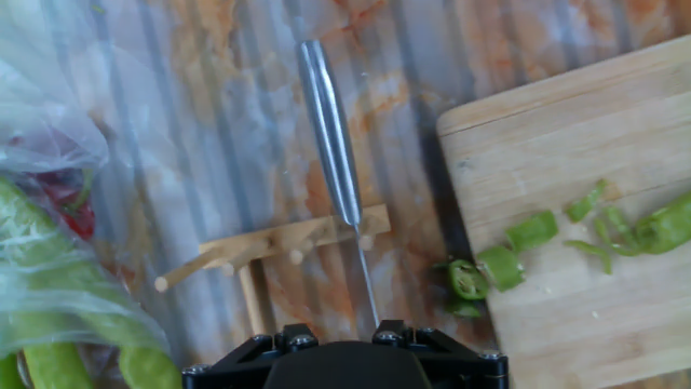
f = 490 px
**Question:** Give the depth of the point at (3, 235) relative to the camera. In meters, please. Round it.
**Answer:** 0.35 m

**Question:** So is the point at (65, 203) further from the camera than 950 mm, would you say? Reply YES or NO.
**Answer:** NO

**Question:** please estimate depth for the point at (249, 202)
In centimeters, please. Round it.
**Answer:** 41 cm

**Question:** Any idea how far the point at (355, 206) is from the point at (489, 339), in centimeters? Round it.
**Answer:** 18 cm

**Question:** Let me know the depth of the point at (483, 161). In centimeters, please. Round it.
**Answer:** 37 cm

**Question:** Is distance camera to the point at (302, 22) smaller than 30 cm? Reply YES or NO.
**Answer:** NO

